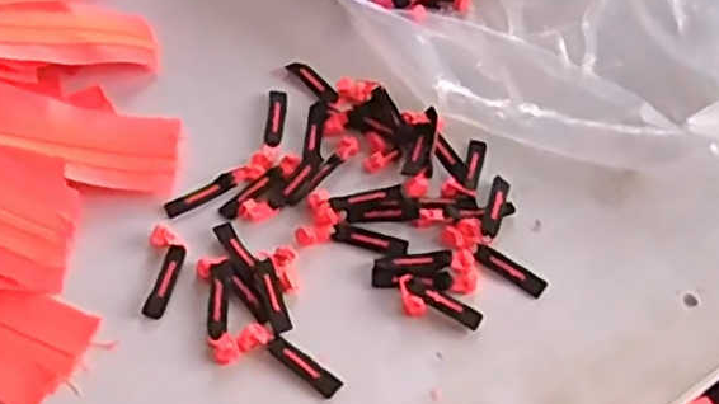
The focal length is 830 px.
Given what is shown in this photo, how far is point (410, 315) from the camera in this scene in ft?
1.591

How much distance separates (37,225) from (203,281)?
10.5 cm

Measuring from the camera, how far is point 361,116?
55.3 centimetres

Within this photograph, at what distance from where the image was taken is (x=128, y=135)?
0.547 m

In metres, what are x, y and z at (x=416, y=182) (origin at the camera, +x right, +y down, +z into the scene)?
(0.036, -0.013, 0.528)

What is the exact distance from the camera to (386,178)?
52.8 centimetres

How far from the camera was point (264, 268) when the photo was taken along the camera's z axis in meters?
0.495

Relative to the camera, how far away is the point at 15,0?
1.870 feet

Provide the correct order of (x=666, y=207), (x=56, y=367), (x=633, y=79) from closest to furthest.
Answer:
(x=56, y=367) < (x=666, y=207) < (x=633, y=79)

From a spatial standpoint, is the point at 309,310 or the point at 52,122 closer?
the point at 309,310

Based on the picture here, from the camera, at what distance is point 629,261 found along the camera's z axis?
1.664 feet

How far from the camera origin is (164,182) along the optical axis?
20.96 inches

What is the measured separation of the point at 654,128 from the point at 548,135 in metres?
0.067

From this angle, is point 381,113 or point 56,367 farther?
point 381,113

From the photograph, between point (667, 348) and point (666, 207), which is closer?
point (667, 348)

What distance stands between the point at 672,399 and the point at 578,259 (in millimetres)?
97

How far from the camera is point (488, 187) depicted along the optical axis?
53.3cm

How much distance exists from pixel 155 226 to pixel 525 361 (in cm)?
23.6

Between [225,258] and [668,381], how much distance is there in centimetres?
26.5

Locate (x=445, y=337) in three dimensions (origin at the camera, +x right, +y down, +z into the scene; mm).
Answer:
(50, 78, 479)

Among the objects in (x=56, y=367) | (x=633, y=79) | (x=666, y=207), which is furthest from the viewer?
(x=633, y=79)

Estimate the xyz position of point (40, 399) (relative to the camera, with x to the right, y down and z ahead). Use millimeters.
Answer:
(-174, 107, 460)

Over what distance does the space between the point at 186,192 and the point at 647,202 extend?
295mm
